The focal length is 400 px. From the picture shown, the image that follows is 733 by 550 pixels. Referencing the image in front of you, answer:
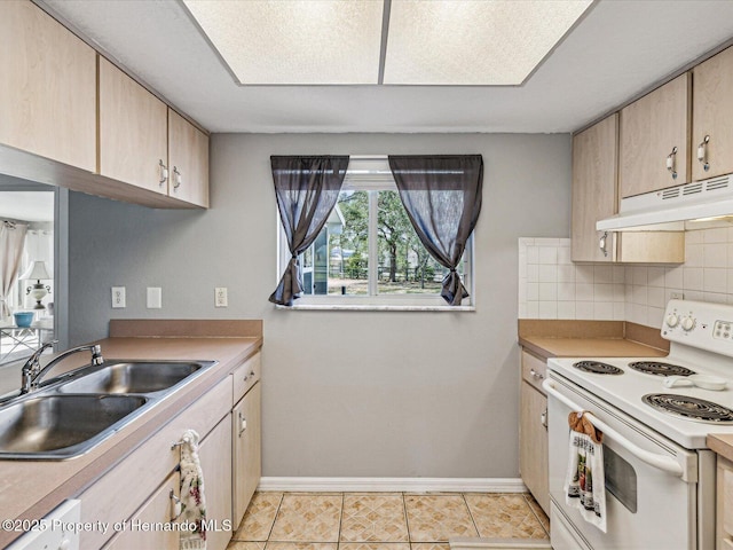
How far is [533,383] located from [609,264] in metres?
0.89

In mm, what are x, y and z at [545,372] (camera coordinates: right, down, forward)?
(923, 504, 2078)

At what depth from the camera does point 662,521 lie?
1.20 metres

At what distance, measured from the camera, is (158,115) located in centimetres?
181

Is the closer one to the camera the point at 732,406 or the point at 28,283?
the point at 732,406

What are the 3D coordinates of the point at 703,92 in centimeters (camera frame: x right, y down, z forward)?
(126, -68, 151)

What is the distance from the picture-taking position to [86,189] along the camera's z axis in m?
1.79

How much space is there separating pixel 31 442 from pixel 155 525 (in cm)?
48

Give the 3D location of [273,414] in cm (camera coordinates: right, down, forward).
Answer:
(-56, 84, 244)

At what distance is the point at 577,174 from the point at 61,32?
243 cm

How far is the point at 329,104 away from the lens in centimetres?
198

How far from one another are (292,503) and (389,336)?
110cm

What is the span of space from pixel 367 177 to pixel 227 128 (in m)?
0.86

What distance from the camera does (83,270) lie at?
2.41m

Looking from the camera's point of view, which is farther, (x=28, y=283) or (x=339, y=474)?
(x=339, y=474)

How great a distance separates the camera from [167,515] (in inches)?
49.9

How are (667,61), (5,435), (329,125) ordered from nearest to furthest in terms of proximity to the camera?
(5,435), (667,61), (329,125)

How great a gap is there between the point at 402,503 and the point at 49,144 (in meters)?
2.31

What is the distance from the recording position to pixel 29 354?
69.2 inches

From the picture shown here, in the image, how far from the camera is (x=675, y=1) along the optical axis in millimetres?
1220

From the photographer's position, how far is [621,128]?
1.97m

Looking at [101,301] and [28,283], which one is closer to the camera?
[28,283]

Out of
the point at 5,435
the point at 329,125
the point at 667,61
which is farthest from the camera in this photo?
the point at 329,125
